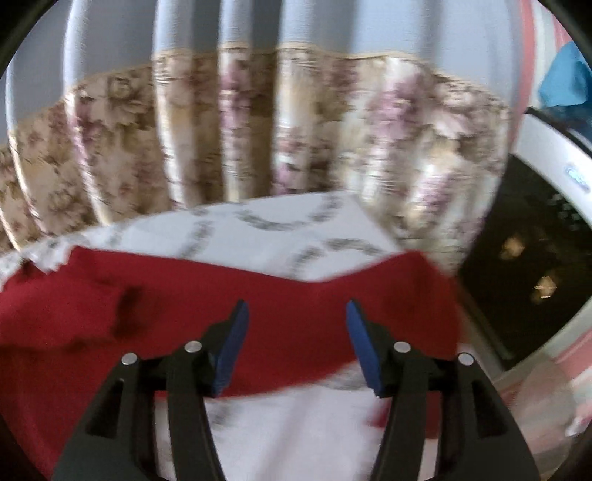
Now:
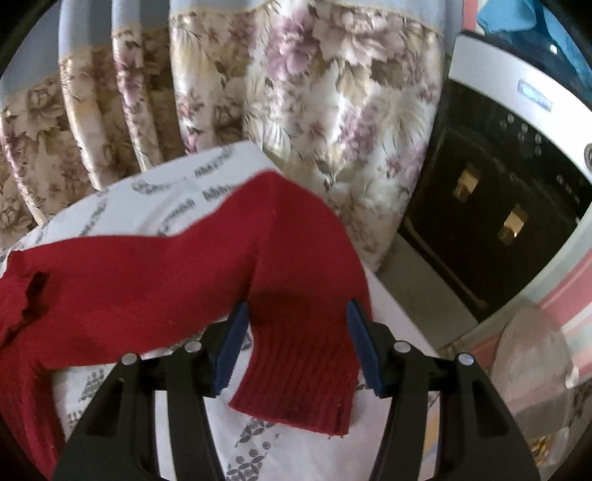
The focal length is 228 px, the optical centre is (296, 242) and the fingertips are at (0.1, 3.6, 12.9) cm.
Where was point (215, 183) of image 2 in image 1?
[334, 233]
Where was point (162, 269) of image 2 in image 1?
[300, 315]
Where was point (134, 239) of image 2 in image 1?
[263, 278]
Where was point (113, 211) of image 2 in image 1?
[223, 238]
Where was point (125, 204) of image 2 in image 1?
[237, 234]
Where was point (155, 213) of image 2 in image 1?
[279, 253]
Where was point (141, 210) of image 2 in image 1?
[259, 246]
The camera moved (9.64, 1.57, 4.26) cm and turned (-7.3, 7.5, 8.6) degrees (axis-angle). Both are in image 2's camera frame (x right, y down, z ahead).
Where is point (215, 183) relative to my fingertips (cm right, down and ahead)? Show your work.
Match in image 1: (334, 233)
Lens distortion: too large to triangulate
Estimated depth ~ 23.9 cm
Right of the camera ~ -9.2 cm
Down from the camera ~ -6.7 cm
From the fingertips = (right, down, depth) - fingertips = (-9.2, -6.7, 23.9) - (0.1, 3.6, 12.9) = (-9.3, -10.3, 11.0) cm
Would the fingertips close on that exact spot? no
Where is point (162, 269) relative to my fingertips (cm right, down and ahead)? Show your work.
Match in image 1: (300, 315)
Lens distortion: too large to triangulate
Estimated depth ~ 14.5 cm
Right of the camera ~ -9.8 cm
Down from the camera ~ 1.9 cm
From the fingertips = (right, down, depth) - fingertips = (-9.8, 1.9, 14.5) - (0.1, 3.6, 12.9) = (-9.9, -1.7, 1.6) cm
Would the fingertips close on that exact spot? no
